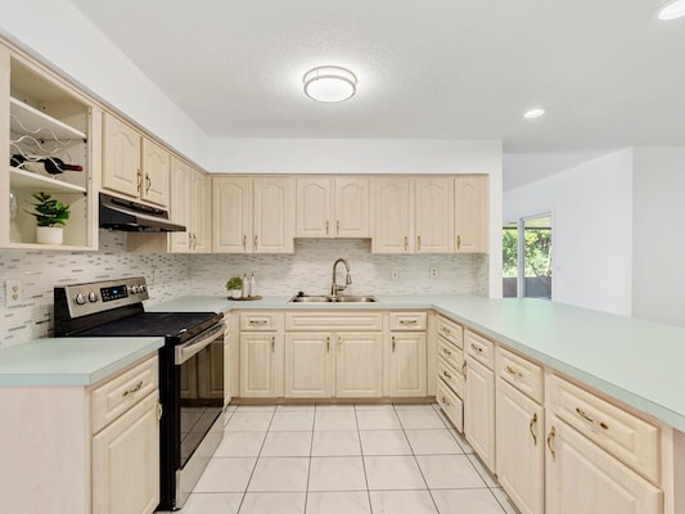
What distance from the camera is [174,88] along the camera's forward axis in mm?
2302

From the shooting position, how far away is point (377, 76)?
2.15m

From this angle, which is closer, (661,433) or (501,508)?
(661,433)

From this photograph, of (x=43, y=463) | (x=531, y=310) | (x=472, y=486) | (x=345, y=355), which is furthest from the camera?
(x=345, y=355)

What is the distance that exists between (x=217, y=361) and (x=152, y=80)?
187 centimetres

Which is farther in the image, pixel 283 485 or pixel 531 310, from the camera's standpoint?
pixel 531 310

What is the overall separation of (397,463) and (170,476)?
133 centimetres

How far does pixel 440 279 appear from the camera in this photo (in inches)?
144

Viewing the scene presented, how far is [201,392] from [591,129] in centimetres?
379

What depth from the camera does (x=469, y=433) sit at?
222 cm

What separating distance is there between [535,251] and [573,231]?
4.94 ft

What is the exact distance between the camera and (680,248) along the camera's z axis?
3616 millimetres

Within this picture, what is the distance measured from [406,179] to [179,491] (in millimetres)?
2959

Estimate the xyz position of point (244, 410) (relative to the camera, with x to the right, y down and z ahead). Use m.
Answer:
(-0.85, 1.33, 2.94)

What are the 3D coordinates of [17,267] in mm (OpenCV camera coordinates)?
(-1557, 54, 1624)

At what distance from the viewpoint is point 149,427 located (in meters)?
1.61

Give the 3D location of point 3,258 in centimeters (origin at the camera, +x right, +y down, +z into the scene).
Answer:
(-156, 1, 156)

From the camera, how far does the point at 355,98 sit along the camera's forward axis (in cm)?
246

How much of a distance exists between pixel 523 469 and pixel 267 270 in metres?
2.73

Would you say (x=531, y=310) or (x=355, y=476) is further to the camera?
(x=531, y=310)

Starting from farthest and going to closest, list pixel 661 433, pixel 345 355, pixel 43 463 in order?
pixel 345 355 > pixel 43 463 > pixel 661 433

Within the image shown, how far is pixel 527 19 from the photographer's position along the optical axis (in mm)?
1665

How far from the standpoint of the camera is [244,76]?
216 cm
